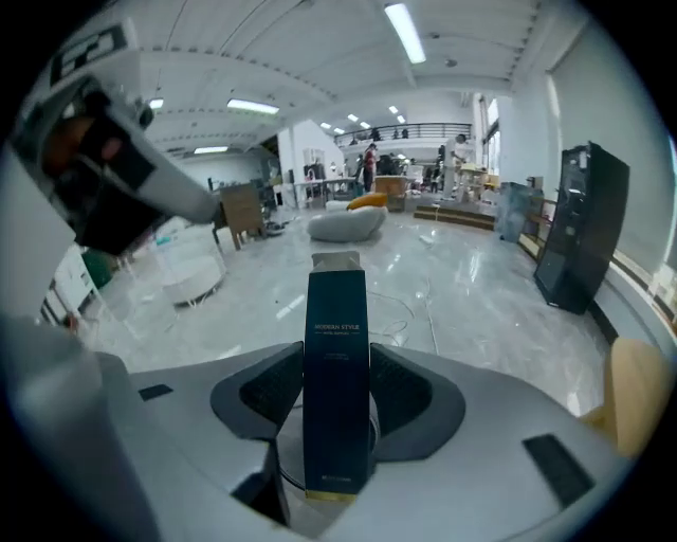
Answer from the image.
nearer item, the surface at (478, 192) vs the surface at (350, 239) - the surface at (350, 239)
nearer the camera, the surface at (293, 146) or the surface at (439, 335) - the surface at (439, 335)
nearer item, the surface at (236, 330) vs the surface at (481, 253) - the surface at (236, 330)
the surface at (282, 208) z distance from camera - 4.48 meters
